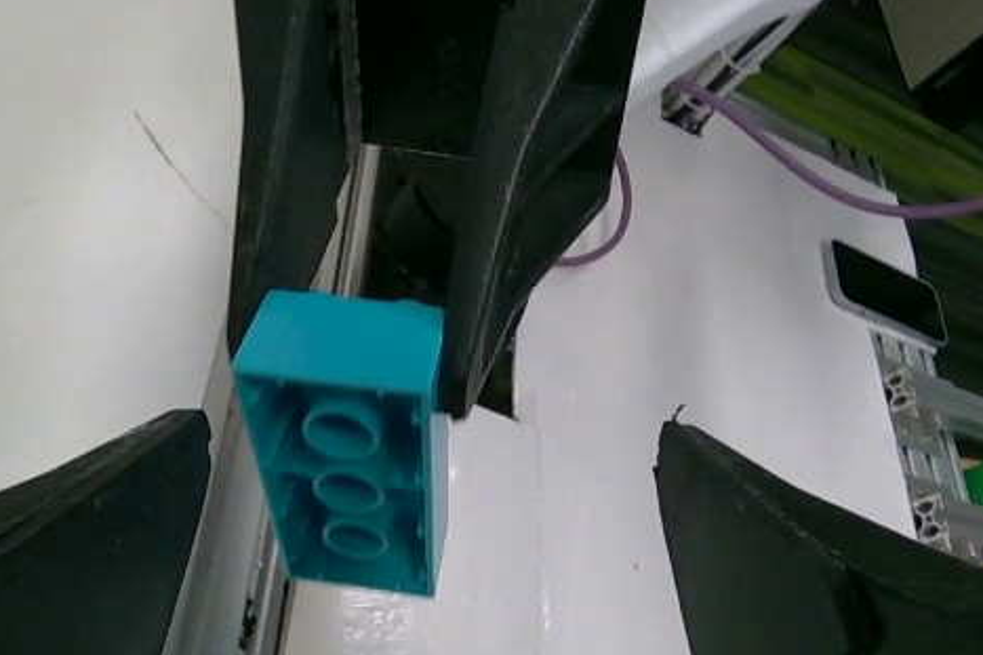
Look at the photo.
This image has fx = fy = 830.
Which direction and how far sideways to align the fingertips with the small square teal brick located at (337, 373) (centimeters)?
Left 1.3 cm.
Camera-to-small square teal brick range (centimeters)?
12.7 cm.
